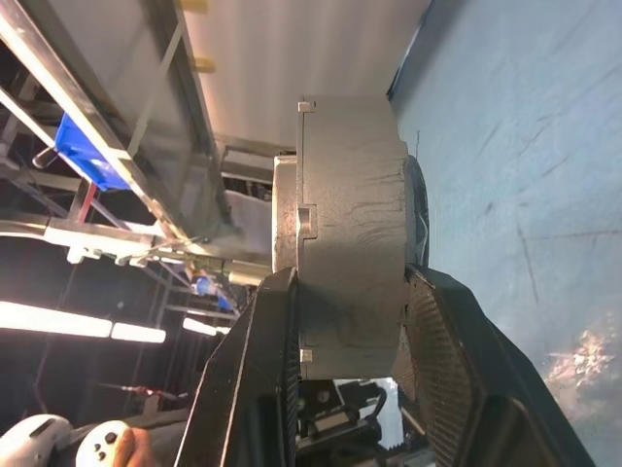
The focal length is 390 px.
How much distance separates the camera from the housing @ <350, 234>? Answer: approximately 3.6 inches
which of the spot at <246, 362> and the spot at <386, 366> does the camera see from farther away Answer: the spot at <386, 366>
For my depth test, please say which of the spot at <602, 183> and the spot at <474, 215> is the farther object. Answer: the spot at <474, 215>
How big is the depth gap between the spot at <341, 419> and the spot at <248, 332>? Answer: approximately 5.4 inches
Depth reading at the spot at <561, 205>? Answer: approximately 8.6 inches
